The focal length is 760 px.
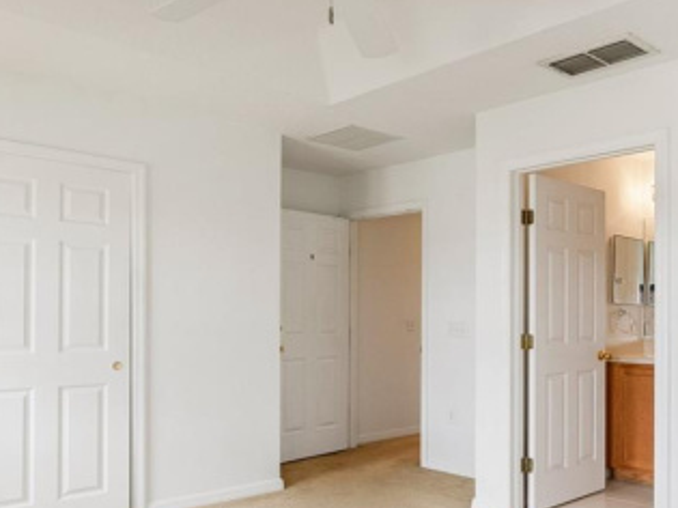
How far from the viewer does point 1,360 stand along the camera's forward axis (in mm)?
3752

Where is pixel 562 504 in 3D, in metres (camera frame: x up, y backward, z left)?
(-1.49, -4.38, -1.33)

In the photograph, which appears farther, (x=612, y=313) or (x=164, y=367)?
(x=612, y=313)

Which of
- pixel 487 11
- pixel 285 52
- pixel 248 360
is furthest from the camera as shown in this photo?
pixel 248 360

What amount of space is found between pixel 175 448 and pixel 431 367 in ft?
6.73

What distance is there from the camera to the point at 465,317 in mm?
5388

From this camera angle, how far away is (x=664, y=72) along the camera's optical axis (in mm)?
3509

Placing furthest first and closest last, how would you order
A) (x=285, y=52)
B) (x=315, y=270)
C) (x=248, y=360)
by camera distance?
(x=315, y=270), (x=248, y=360), (x=285, y=52)

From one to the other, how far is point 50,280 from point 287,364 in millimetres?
2225

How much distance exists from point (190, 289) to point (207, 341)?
1.09 feet

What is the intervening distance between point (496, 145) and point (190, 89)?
68.0 inches

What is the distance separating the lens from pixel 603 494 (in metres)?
4.63

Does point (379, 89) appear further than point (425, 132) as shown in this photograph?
No

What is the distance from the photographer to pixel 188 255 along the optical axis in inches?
176

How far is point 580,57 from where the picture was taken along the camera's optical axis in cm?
344

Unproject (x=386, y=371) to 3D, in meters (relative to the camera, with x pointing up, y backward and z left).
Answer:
(-1.02, -6.49, -0.43)

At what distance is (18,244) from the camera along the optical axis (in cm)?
385

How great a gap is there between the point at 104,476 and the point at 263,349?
1214 mm

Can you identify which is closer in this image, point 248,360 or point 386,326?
point 248,360

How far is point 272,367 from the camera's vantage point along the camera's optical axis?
483 cm

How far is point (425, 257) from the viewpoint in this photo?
566cm

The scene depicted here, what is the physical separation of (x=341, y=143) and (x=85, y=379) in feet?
7.54

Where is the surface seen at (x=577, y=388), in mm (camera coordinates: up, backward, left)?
(-828, -4549, -1474)
